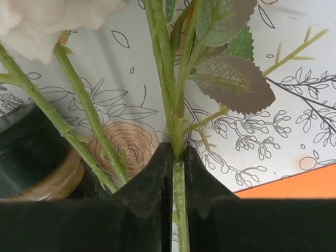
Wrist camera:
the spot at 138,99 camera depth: 13.9 cm.
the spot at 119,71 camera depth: 13.2 cm.
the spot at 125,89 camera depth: 13.7 cm.
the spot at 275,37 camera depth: 11.8 cm.
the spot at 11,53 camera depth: 13.1 cm.
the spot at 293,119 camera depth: 13.7 cm.
